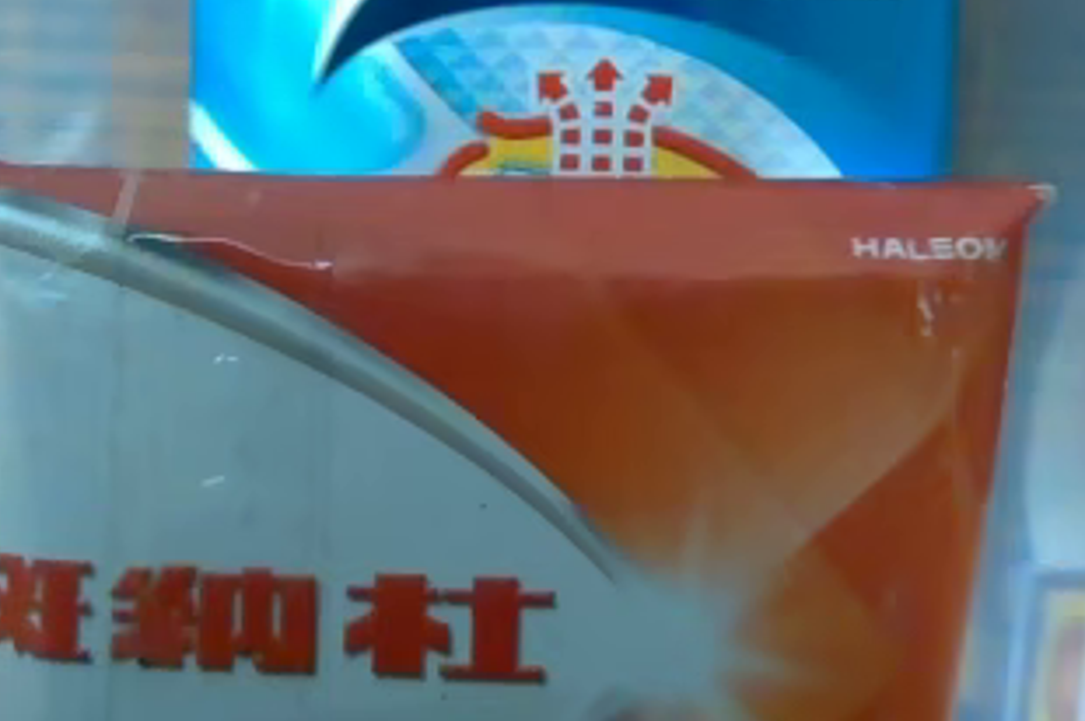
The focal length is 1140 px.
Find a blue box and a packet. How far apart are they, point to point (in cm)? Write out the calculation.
Blue box: pixel (645, 19), depth ≈ 15.5 cm
Packet: pixel (484, 470), depth ≈ 6.3 cm
Offset in the image plane ≈ 5.7 cm
Depth offset = 15.5 − 6.3 = 9.2 cm
Total distance = √(offset in the image plane² + depth offset²) = √(5.7² + 9.2²) = 10.8 cm
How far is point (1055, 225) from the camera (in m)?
0.186
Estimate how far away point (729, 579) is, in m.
0.063
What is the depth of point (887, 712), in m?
0.065
